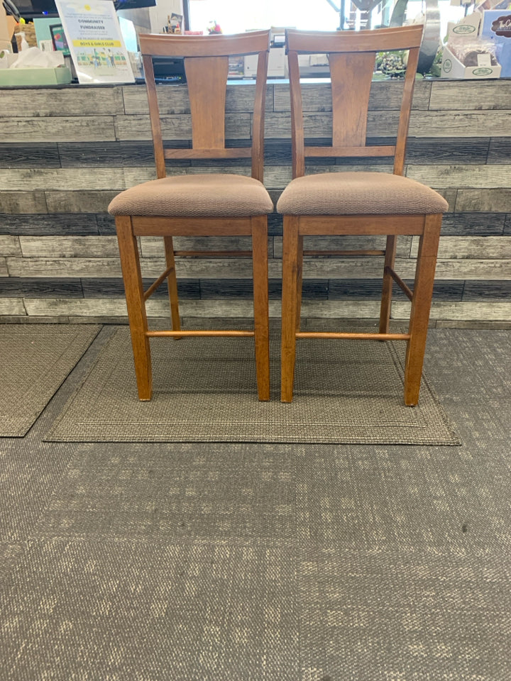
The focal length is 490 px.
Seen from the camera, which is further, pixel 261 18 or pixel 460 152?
pixel 261 18

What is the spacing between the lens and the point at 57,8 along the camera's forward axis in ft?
5.81

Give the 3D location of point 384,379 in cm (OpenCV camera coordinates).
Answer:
(42, 13, 160)

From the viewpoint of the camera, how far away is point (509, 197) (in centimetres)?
175

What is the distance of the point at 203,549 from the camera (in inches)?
40.1

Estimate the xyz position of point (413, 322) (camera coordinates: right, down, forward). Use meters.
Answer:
(0.45, -0.05, 1.38)

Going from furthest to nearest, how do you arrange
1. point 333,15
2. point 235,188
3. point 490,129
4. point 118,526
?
point 333,15 > point 490,129 > point 235,188 > point 118,526

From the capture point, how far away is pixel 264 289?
1.36 meters

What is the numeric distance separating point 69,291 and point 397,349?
4.38 ft

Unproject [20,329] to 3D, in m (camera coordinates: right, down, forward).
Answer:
(-0.98, -0.05, 2.03)

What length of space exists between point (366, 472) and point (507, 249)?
112 cm

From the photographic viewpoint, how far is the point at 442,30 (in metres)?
1.88

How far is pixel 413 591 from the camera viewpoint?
923mm

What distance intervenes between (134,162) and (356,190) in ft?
3.02

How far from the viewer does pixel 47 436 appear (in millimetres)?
1377

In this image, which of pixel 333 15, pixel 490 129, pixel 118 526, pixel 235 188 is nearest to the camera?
pixel 118 526

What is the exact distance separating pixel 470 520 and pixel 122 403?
3.31ft

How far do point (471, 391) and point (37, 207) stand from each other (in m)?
1.70

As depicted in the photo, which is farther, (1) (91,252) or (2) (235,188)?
(1) (91,252)

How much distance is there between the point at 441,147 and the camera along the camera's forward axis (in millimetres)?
1699

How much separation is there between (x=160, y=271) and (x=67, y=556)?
117cm

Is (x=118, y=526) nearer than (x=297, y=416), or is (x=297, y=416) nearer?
(x=118, y=526)

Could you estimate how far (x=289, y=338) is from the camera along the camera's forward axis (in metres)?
1.42
